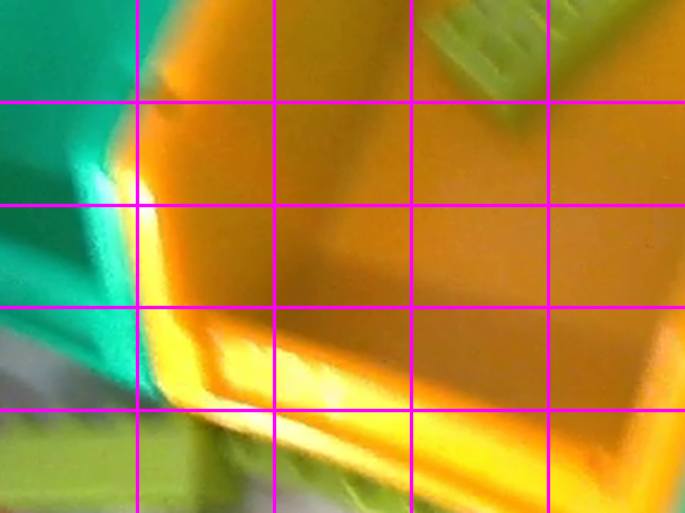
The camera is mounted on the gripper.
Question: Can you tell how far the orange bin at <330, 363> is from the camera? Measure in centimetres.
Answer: 20.1

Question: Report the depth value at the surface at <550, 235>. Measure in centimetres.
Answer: 24.0

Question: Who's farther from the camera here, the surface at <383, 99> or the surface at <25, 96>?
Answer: surface at <25, 96>

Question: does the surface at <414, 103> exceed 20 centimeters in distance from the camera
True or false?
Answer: true

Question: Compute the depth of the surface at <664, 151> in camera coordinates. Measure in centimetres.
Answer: 23.8

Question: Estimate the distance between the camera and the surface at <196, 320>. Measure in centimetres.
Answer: 21.2

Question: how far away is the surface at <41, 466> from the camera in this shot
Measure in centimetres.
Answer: 23.5

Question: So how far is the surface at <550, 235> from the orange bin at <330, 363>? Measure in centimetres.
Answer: 7.4

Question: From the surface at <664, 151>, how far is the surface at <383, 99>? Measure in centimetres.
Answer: 7.7

